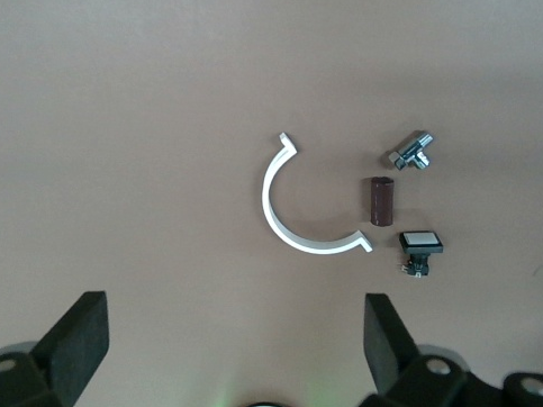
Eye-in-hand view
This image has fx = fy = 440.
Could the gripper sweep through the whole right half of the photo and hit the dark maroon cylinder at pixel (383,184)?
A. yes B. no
A. yes

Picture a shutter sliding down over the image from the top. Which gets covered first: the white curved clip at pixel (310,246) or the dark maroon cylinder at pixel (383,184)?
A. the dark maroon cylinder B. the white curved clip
A. the dark maroon cylinder

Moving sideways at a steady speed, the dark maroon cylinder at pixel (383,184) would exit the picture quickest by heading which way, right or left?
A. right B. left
A. right

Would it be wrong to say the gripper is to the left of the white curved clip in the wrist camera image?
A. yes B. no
B. no

